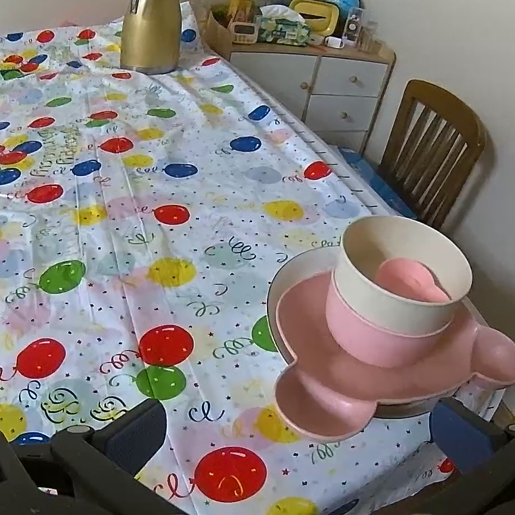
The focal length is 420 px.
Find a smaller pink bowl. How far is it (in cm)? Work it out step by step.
Position in the image: (371, 344)
Edge pixels: (326, 307), (426, 354)
Size in pixels = sqrt((426 - 326)^2 + (354 - 307)^2) = 110 px
True size ≈ 9.5 cm
Distance = focal length * true size / size in pixels = 420 * 9.5 / 110 = 36.3 cm
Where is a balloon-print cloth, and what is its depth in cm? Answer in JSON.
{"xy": [88, 231], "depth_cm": 43.3}
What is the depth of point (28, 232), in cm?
41.2
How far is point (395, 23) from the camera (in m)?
1.20
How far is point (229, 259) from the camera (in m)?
0.46
